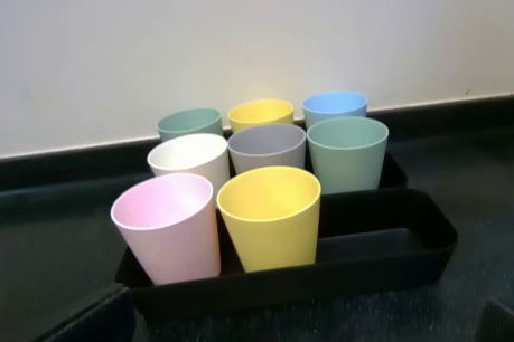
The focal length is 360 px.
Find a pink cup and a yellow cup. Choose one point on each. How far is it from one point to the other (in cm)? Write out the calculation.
Pink cup: pixel (164, 208), depth ≈ 29.8 cm
Yellow cup: pixel (268, 197), depth ≈ 30.0 cm
Gap across the image ≈ 8.6 cm
Depth gap = 30.0 - 29.8 = 0.2 cm
Distance = √(gap across the image² + depth gap²) = √(8.6² + 0.2²) = 8.6 cm
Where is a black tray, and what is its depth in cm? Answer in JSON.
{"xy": [388, 233], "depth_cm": 34.3}
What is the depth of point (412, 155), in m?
0.475
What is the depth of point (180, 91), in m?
0.457
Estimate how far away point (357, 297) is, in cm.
28.3
